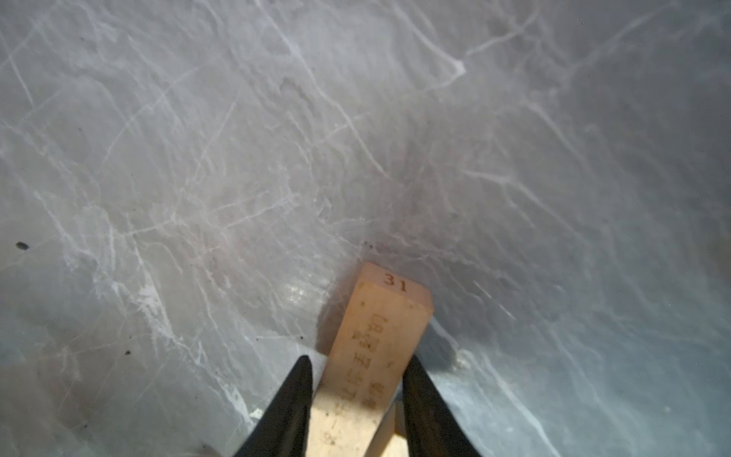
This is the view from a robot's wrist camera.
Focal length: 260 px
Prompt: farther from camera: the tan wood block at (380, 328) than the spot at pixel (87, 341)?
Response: no

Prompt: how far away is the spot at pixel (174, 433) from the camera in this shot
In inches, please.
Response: 5.2 inches

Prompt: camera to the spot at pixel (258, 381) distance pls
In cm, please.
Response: 11.5 centimetres

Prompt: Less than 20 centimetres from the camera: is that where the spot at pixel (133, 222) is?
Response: yes

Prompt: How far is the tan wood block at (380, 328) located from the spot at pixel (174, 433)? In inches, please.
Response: 5.2 inches

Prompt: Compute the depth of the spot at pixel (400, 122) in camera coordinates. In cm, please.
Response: 8.3 centimetres

